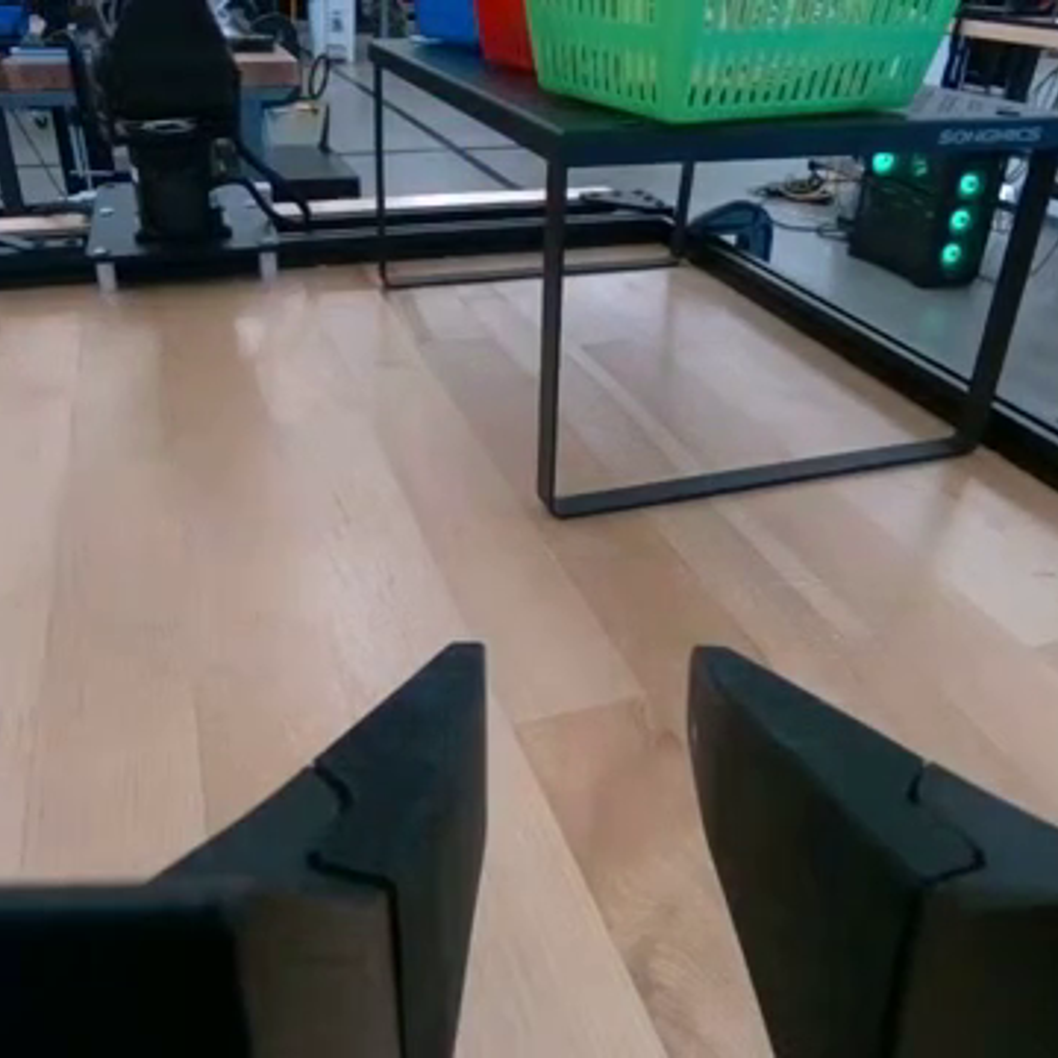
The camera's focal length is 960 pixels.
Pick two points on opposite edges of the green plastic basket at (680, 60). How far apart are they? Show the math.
True size ≈ 15.5 cm
Edge pixels: (536, 61), (930, 61)
Size in the image = 930 - 536 = 394 px
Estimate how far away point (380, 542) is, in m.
0.387
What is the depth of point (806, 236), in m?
3.736
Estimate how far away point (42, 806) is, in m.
0.266
